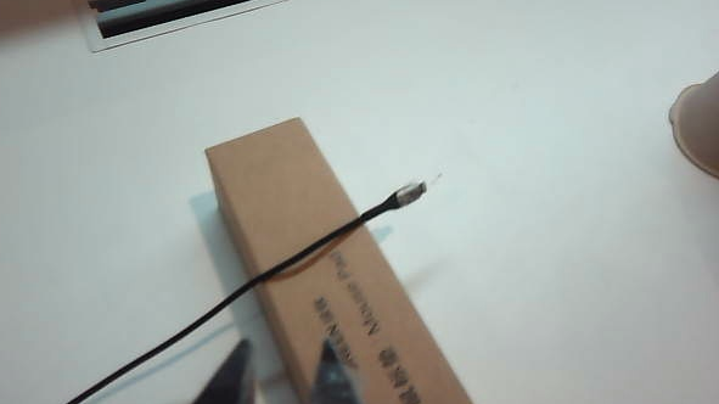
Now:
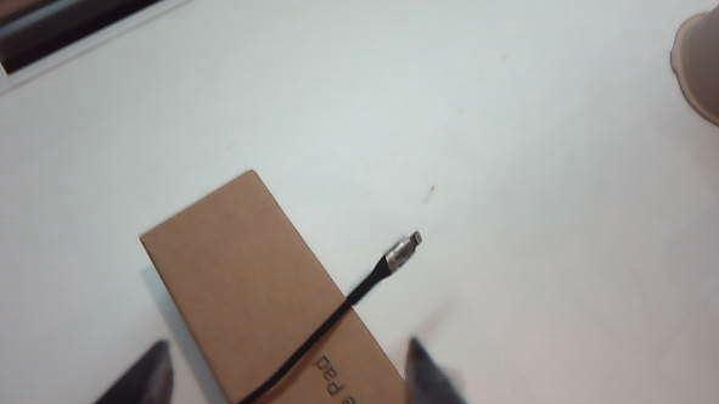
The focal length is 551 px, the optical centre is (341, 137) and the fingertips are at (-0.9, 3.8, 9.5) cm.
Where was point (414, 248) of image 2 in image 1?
[421, 194]
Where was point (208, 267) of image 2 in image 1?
[255, 177]
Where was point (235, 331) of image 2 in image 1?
[269, 224]
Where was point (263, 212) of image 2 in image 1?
[304, 147]
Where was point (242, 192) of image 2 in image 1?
[289, 131]
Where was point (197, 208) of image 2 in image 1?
[252, 136]
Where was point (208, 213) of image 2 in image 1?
[261, 140]
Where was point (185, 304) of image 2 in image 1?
[234, 201]
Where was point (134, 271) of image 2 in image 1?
[185, 198]
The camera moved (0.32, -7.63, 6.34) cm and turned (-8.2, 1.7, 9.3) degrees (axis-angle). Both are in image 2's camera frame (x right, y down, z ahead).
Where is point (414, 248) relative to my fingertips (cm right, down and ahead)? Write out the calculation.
In image 1: (421, 194)
Lens distortion: small
With the camera's turn undone = (421, 194) rotated by (8.2, -1.7, -9.3) degrees = (406, 103)
Shift in y = 103 - 248 = -145 px
Pixels from centre = 103 - 137 = -34 px
Depth = (focal length * move down - pixels from centre * move ahead) / shift = (551 * (-7.63) - (-34) * 6.34) / (-145) = (-4204.13 - (-215.56)) / (-145) = -3988.57 / (-145) = 27.5 cm
Right of the camera = (x - centre x) * depth / focal length = (414 - 341) * 27.5 / 551 = 3.6 cm
Down from the camera = (y - centre y) * depth / focal length = (248 - 137) * 27.5 / 551 = 5.5 cm
Offset = (right, down, depth) - fingertips = (3.6, 5.5, 27.5) - (-0.9, 3.8, 9.5) = (4.5, 1.7, 18.0) cm
Between the fingers? no
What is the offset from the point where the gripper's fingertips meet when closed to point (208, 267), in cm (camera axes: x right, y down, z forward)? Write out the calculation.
In image 1: (255, 177)
Lens distortion: small
With the camera's turn undone = (255, 177) rotated by (8.2, -1.7, -9.3) degrees = (240, 113)
Shift in y = 113 - 267 = -154 px
Pixels from centre = 113 - 137 = -24 px
Depth = (focal length * move down - pixels from centre * move ahead) / shift = (551 * (-7.63) - (-24) * 6.34) / (-154) = (-4204.13 - (-152.16)) / (-154) = -4051.97 / (-154) = 26.3 cm
Right of the camera = (x - centre x) * depth / focal length = (208 - 341) * 26.3 / 551 = -6.3 cm
Down from the camera = (y - centre y) * depth / focal length = (267 - 137) * 26.3 / 551 = 6.2 cm
Offset = (right, down, depth) - fingertips = (-6.3, 6.2, 26.3) - (-0.9, 3.8, 9.5) = (-5.4, 2.4, 16.8) cm
Between the fingers? no
